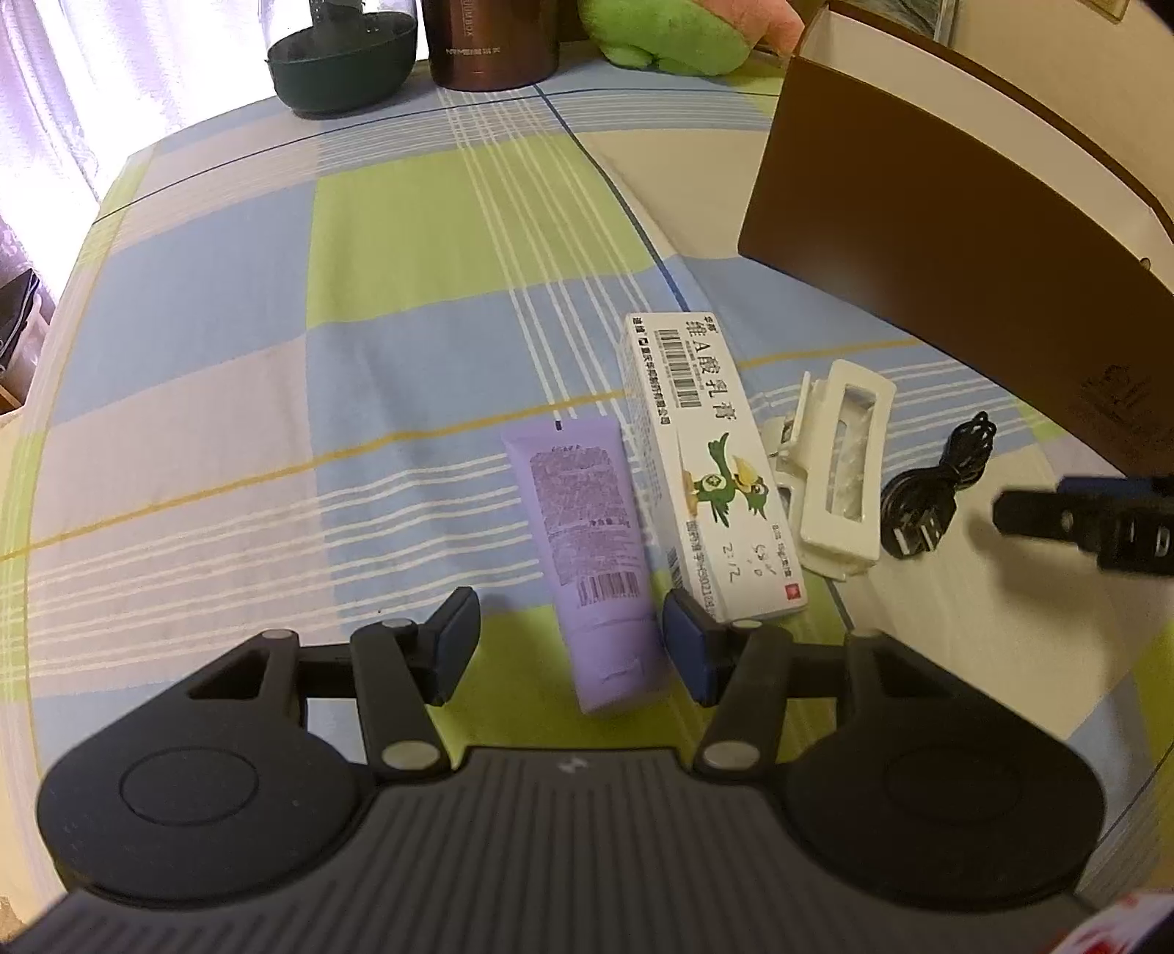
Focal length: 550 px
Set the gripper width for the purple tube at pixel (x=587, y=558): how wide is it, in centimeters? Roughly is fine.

3 centimeters

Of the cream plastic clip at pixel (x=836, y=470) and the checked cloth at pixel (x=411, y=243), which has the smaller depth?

The cream plastic clip

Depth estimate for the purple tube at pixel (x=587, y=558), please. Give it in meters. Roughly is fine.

0.17 meters

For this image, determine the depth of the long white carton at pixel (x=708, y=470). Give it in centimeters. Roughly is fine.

18 centimeters

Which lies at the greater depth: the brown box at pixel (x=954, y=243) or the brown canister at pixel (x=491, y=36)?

The brown canister

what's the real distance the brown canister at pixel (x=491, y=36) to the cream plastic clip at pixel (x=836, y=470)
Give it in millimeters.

383 millimeters

